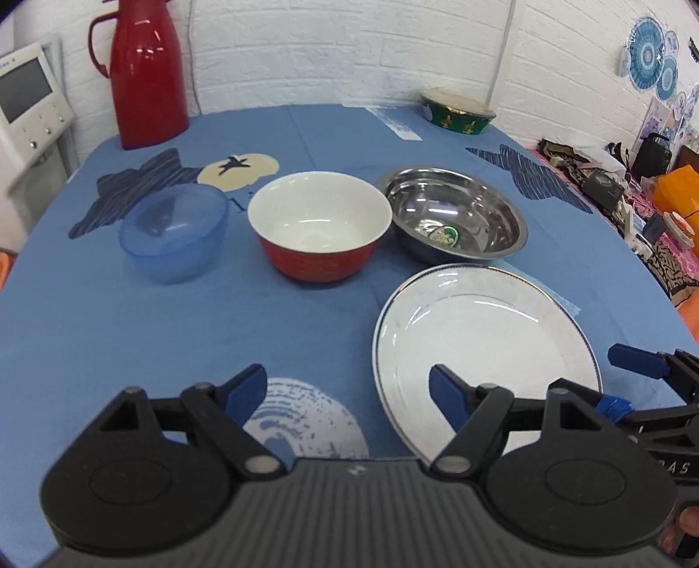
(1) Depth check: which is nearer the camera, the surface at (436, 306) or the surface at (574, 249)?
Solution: The surface at (436, 306)
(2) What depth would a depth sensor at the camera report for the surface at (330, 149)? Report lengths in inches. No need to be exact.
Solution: 17 inches
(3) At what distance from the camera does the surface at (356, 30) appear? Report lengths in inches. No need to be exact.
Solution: 19 inches
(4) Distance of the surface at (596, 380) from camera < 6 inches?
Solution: No
